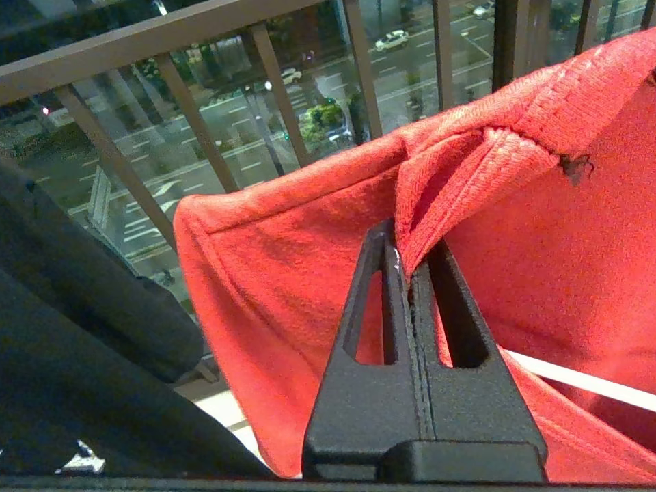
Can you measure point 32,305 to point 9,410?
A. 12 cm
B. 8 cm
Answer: B
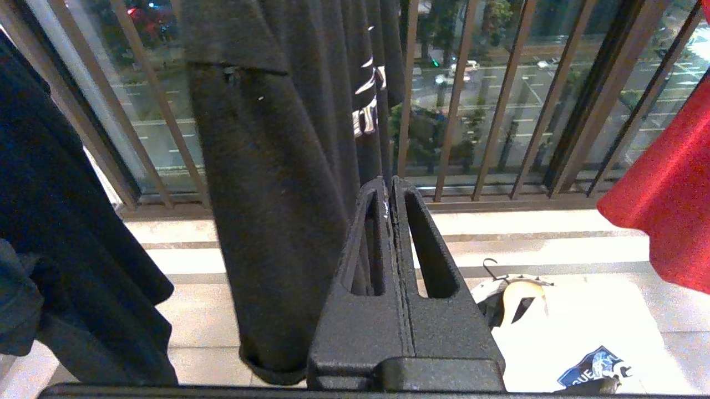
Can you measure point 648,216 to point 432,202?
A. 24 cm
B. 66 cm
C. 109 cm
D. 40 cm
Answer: B
